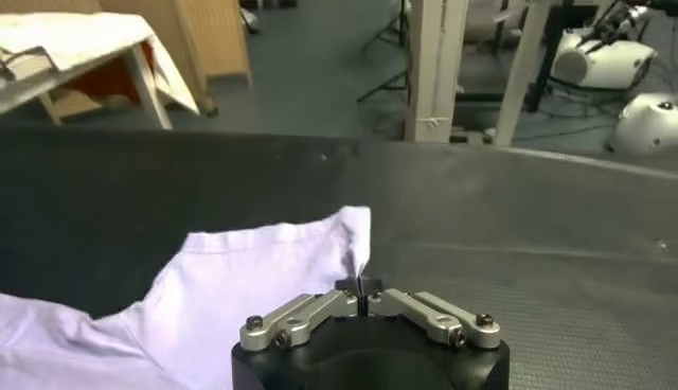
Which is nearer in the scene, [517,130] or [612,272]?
[612,272]

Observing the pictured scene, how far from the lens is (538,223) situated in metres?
0.28

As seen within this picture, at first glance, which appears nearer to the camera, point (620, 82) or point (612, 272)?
point (612, 272)

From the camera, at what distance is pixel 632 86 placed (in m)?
2.22

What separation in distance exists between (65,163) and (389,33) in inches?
136.10

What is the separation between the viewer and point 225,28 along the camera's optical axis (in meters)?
2.31

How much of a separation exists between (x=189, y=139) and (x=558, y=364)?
408 millimetres

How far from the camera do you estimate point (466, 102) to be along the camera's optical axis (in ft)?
7.09

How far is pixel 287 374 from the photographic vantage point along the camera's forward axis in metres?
0.13

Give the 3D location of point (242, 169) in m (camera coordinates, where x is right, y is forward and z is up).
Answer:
(-0.103, 0.360, 0.033)

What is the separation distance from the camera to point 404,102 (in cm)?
228.4

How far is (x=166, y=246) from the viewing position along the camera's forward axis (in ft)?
0.93

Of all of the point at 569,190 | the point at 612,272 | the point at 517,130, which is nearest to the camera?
the point at 612,272

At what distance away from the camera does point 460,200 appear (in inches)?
12.01

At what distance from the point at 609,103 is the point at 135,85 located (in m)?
2.53

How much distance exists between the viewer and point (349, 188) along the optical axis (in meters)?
0.33

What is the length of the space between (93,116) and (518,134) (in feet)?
8.36

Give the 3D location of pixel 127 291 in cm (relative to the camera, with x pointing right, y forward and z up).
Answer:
(-15.7, 25.3, -6.7)

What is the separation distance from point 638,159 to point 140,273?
1.499ft

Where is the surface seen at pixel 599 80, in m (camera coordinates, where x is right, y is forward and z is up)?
(1.626, 2.176, 0.761)

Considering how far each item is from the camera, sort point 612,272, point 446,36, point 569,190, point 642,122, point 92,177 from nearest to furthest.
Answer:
point 612,272
point 569,190
point 92,177
point 446,36
point 642,122

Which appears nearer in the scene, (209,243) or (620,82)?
(209,243)

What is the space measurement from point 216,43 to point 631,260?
261.9 centimetres
